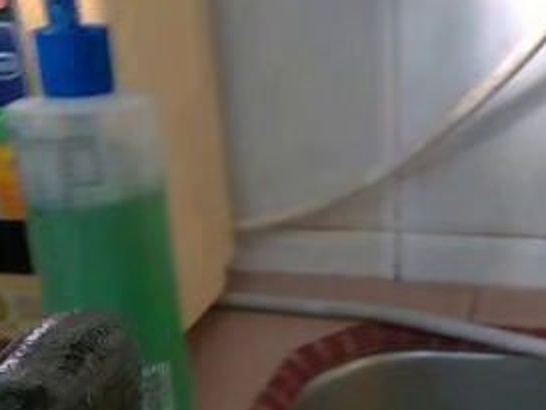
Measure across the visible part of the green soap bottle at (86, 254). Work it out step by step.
Real size ≈ 5.7 cm
Opposite edges: (35, 264), (170, 240)
Size in the image = √((170 - 35)² + (264 - 240)²) = 137 px
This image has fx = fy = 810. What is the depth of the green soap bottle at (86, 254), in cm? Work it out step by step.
Distance = focal length × real size / size in the image = 810 × 5.7 / 137 = 33.7 cm
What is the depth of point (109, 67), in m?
0.33
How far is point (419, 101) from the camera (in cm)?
53.0
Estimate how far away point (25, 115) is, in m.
0.32
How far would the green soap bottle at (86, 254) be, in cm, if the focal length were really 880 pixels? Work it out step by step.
Distance = focal length × real size / size in the image = 880 × 5.7 / 137 = 36.6 cm
